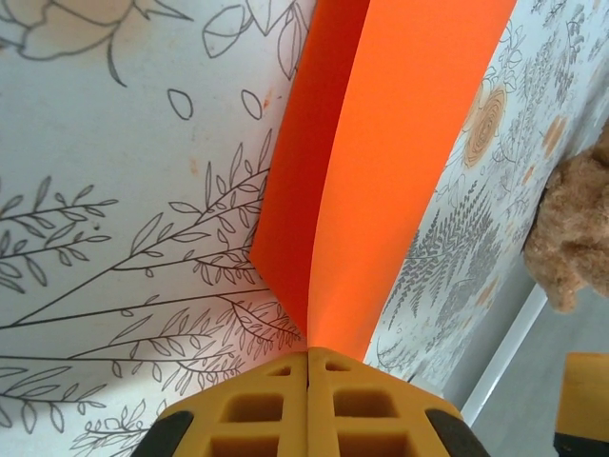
Prompt: how far ahead along the gripper direction is the orange paper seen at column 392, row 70
Response: 3.9 centimetres

Prompt: To center the orange paper on the gripper's axis, what sideways and vertical motion is required?
Response: 2.2 centimetres right, then 6.7 centimetres up

